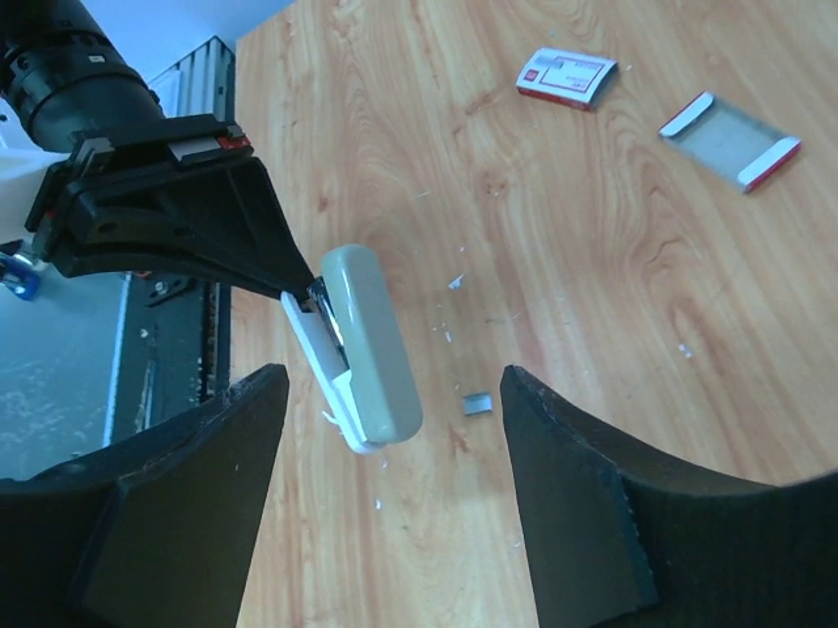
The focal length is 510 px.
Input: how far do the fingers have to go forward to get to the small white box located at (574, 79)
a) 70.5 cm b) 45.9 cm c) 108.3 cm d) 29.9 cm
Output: d
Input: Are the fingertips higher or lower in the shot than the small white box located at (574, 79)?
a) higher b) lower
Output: b
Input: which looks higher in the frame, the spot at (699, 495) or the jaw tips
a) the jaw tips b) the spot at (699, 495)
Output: a
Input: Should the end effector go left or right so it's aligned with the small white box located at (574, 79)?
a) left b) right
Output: b
